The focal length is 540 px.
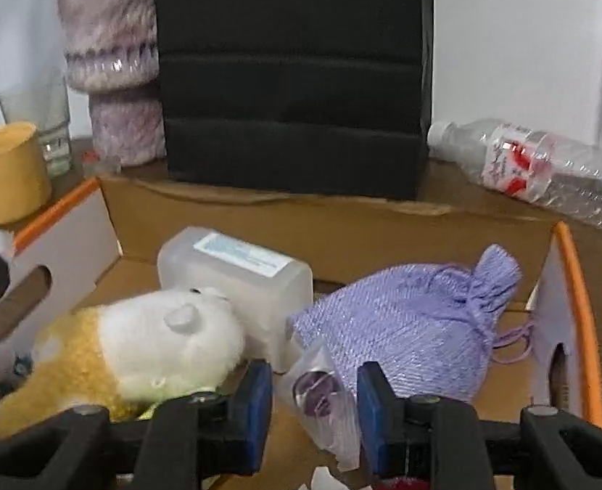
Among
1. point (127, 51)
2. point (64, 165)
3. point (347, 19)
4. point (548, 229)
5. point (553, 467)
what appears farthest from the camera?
point (64, 165)

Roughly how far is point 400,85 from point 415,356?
10.32 inches

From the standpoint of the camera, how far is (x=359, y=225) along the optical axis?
0.338 meters

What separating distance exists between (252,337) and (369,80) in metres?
0.254

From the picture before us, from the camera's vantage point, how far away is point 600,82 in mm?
469

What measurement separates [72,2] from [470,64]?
414 mm

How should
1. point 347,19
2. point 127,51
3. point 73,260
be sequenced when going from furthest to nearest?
1. point 127,51
2. point 347,19
3. point 73,260

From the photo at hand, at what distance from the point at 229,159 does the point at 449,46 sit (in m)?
0.250

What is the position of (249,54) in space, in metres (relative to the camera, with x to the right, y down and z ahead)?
(-0.047, -0.171, 0.465)

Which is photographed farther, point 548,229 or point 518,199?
point 518,199

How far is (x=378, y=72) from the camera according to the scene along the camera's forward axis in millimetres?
432

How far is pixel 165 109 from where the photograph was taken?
1.687 ft

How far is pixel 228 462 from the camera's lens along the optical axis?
9.2 centimetres

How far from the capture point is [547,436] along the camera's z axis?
79 millimetres

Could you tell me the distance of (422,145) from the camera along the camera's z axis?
1.490 feet

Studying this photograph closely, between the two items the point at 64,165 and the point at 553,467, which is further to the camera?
the point at 64,165

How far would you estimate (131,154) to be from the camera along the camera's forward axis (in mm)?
579

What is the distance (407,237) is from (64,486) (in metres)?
0.288

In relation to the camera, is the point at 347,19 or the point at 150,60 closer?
the point at 347,19

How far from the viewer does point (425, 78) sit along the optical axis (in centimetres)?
43.9

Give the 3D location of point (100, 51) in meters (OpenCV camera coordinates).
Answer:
(-0.207, -0.198, 0.503)

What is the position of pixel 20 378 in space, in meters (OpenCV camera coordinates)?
(-0.172, 0.081, 0.292)

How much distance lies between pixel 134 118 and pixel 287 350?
1.237 ft
